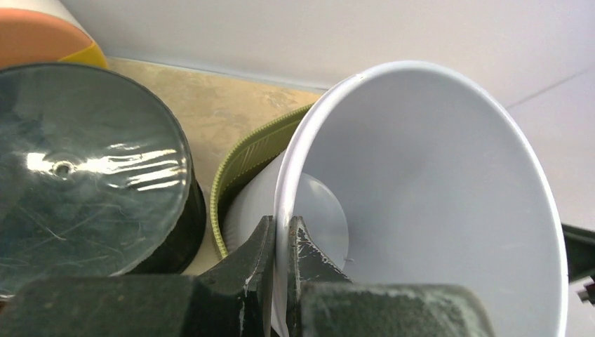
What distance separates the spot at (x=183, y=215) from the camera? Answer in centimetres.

About 25.3 centimetres from the camera.

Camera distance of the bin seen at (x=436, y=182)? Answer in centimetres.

About 23.2 centimetres from the camera.

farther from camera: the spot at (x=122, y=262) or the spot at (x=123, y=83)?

the spot at (x=123, y=83)

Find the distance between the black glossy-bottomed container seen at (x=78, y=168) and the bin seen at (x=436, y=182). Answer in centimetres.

About 27.6 centimetres, straight-line.

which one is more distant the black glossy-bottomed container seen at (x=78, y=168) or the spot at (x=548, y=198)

I'd go with the black glossy-bottomed container seen at (x=78, y=168).

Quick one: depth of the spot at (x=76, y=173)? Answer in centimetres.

Approximately 22.8 centimetres.

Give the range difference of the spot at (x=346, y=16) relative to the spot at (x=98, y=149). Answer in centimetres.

It's 26.4 centimetres farther away.

